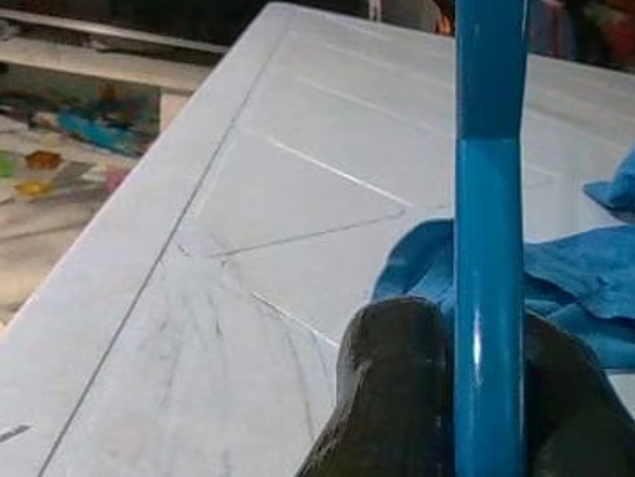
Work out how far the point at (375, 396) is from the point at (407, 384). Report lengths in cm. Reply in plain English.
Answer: The distance of the point at (375, 396) from the point at (407, 384) is about 0.4 centimeters.
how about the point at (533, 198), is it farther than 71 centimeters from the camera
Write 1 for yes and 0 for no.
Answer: 0
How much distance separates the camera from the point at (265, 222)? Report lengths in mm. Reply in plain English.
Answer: The point at (265, 222) appears at a camera distance of 308 millimeters.
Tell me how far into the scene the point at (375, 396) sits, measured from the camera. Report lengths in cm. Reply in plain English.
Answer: From the viewpoint of this photo, the point at (375, 396) is 6.9 centimeters away.
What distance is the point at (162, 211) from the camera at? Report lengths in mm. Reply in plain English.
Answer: The camera sees the point at (162, 211) at a depth of 307 millimeters.
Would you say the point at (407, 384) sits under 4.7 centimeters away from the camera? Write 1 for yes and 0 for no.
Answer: 0
